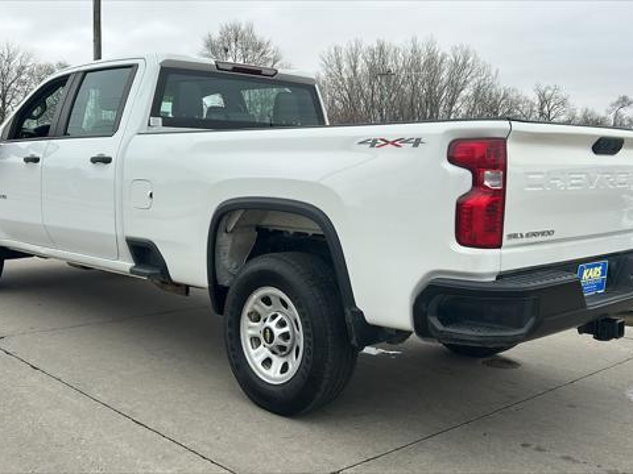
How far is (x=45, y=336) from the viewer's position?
17.2 ft

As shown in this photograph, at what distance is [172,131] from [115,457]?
2.32m

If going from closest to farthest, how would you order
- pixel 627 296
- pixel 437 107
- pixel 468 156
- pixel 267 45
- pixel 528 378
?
pixel 468 156 → pixel 627 296 → pixel 528 378 → pixel 437 107 → pixel 267 45

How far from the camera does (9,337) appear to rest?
5155 mm

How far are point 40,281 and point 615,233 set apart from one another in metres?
5.93

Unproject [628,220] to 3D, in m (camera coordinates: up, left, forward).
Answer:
(0.09, -1.73, 3.80)

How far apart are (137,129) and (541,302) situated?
2.93 metres

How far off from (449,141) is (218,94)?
8.77ft

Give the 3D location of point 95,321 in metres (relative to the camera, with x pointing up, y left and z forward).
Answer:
(-0.72, 1.87, 5.77)

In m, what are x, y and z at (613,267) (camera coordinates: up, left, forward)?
(-0.17, -1.64, 3.76)

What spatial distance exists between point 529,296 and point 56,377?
299cm

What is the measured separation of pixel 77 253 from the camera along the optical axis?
527 cm

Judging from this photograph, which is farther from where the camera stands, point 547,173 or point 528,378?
point 528,378

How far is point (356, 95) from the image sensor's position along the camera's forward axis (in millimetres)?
42327

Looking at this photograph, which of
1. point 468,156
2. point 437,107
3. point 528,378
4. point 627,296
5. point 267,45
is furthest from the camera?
point 267,45

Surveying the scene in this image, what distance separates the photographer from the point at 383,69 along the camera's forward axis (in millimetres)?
46214

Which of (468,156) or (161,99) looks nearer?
(468,156)

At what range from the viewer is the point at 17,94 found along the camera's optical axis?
78.9 m

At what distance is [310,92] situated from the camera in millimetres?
5949

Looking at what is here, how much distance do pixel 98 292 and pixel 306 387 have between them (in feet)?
13.1

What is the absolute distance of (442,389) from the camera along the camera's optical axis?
4.45 metres

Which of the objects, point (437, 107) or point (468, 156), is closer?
point (468, 156)

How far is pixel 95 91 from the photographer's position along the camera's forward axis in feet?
17.2
